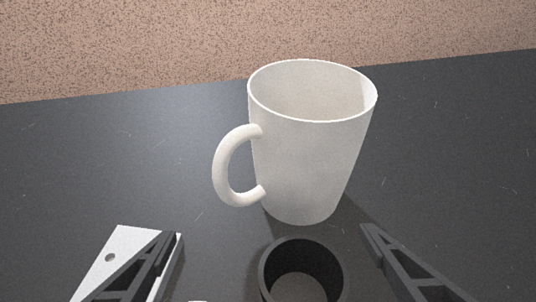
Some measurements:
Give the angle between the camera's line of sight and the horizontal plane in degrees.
40
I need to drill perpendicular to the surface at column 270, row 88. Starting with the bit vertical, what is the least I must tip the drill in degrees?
88
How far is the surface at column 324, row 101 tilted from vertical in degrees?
3
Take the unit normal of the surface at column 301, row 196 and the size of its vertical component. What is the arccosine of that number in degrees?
85
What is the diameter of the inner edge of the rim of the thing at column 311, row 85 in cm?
8
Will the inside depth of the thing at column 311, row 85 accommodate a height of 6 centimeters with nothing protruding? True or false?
true
